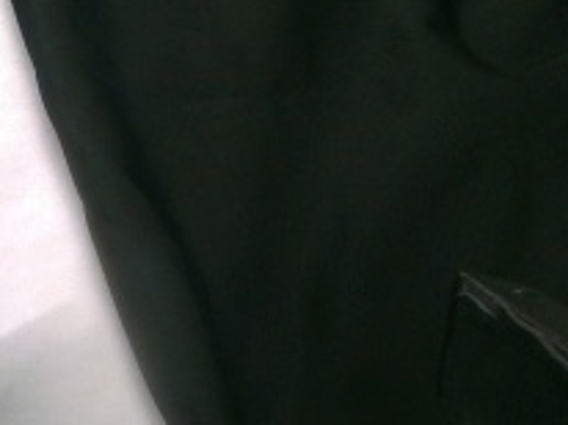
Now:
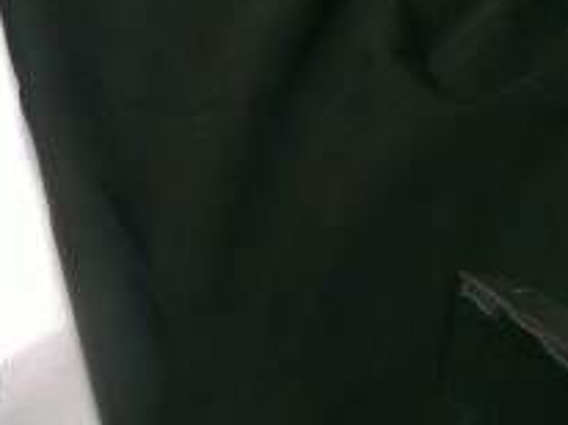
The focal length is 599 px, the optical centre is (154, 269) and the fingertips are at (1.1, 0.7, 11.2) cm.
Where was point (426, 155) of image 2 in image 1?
[465, 136]
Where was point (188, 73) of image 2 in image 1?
[209, 54]
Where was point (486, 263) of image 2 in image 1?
[532, 254]
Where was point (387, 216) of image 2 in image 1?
[426, 202]
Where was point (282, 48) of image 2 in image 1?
[307, 25]
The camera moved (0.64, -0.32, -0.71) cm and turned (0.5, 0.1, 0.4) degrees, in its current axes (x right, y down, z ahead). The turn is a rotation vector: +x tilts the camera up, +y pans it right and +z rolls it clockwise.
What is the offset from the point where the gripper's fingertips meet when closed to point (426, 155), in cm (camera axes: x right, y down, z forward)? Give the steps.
Match in image 1: (465, 136)
Lens distortion: small
Corrected for the turn = (465, 136) rotated by (-0.5, -0.1, -0.4) degrees = (462, 139)
Shift in x = 462 - 426 = 36 px
Pixels from centre = 462 - 154 = 308 px
Depth = (focal length · move right - pixels from centre · move ahead) / shift = (599 · 0.64 - 308 · (-0.71)) / 36 = (383.36 - (-218.68)) / 36 = 602.04 / 36 = 16.7 cm
Right of the camera = (x - centre x) · depth / focal length = (426 - 154) · 16.7 / 599 = 7.6 cm
Down from the camera = (y - centre y) · depth / focal length = (155 - 269) · 16.7 / 599 = -3.2 cm
Offset = (right, down, depth) - fingertips = (7.6, -3.2, 16.7) - (1.1, 0.7, 11.2) = (6.5, -3.9, 5.5) cm
Between the fingers? no
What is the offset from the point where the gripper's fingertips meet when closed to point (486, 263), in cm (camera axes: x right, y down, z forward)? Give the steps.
Match in image 1: (532, 254)
Lens distortion: small
Corrected for the turn = (532, 254) rotated by (-0.5, -0.1, -0.4) degrees = (530, 257)
Shift in x = 530 - 486 = 44 px
Pixels from centre = 530 - 154 = 376 px
Depth = (focal length · move right - pixels from centre · move ahead) / shift = (599 · 0.64 - 376 · (-0.71)) / 44 = (383.36 - (-266.96)) / 44 = 650.32 / 44 = 14.8 cm
Right of the camera = (x - centre x) · depth / focal length = (486 - 154) · 14.8 / 599 = 8.2 cm
Down from the camera = (y - centre y) · depth / focal length = (263 - 269) · 14.8 / 599 = -0.1 cm
Offset = (right, down, depth) - fingertips = (8.2, -0.1, 14.8) - (1.1, 0.7, 11.2) = (7.1, -0.8, 3.6) cm
Between the fingers? no
